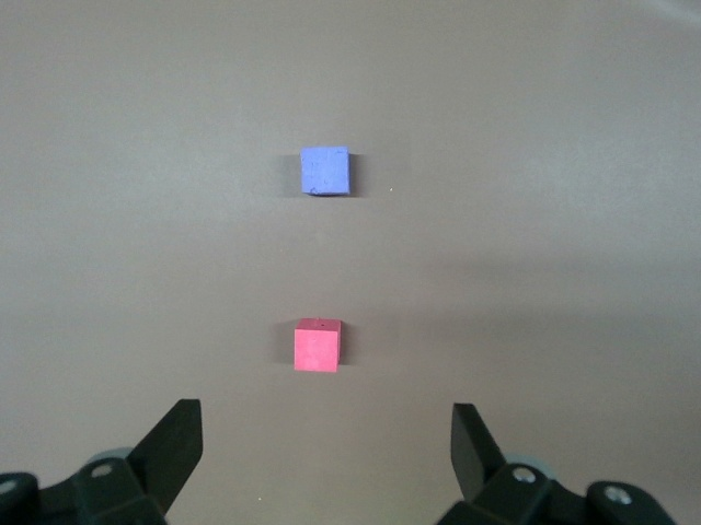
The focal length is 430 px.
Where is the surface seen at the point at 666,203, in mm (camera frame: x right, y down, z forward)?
(449, -91, 604)

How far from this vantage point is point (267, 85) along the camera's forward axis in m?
0.598

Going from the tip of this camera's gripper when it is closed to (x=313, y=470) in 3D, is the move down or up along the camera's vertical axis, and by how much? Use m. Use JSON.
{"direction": "down", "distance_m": 0.262}

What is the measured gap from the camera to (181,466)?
0.444 ft

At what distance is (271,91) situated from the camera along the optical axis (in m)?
0.599

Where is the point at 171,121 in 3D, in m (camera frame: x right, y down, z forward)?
(-0.263, -0.210, 0.609)

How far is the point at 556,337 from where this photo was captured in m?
0.633

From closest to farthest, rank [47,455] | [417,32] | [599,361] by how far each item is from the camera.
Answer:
[417,32], [599,361], [47,455]

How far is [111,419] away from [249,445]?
0.224 metres

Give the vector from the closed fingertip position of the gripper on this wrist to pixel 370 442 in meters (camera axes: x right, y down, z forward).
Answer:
(0.037, 0.213, 0.499)

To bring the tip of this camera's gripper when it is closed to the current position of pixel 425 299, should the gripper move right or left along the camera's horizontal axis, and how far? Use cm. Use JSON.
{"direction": "right", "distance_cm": 11.7}

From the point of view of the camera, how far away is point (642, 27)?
0.575m

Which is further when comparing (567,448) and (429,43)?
(567,448)

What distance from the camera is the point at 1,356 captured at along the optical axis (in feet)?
2.169

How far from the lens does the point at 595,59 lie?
1.910 feet

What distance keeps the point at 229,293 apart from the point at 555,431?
0.544m

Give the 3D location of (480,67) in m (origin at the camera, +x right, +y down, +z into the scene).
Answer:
(0.176, -0.279, 0.587)

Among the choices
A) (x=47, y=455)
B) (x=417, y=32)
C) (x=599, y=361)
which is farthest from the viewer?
(x=47, y=455)

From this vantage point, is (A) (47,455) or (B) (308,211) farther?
(A) (47,455)

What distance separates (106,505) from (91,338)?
0.669m

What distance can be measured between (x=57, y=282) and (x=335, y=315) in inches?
16.90

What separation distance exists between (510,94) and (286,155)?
328 mm

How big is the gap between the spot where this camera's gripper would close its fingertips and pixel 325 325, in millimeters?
449

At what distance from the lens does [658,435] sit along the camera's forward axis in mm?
647

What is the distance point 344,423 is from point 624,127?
59.7cm

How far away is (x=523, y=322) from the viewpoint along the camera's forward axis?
632mm
